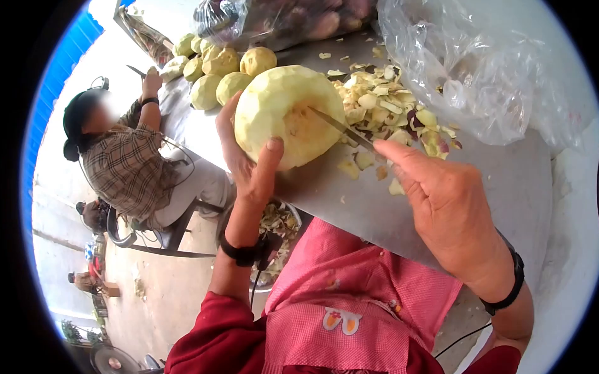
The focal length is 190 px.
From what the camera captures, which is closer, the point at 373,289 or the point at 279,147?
the point at 279,147

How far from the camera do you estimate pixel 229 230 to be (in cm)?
26.7

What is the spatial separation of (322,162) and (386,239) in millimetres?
139

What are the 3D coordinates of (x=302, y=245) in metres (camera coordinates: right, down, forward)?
(0.006, 0.136, 0.436)

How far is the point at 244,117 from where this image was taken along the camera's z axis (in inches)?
7.09

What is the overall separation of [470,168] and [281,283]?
0.438 m

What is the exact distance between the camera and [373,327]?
232 millimetres

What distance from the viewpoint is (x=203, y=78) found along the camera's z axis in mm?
377

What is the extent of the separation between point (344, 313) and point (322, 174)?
0.742ft

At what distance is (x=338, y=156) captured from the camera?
269mm

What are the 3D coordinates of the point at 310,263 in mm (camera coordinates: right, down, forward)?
(23, 171, 413)

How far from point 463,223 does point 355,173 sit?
0.166m

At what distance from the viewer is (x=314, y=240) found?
1.413 feet

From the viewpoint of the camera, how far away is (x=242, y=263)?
0.282 metres

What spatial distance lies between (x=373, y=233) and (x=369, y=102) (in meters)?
0.180

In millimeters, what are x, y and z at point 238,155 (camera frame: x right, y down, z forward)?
(-70, -35, 212)

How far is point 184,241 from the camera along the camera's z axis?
1.370m

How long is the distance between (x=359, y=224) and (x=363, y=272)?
22.7 centimetres

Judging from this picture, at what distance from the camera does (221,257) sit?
274 mm
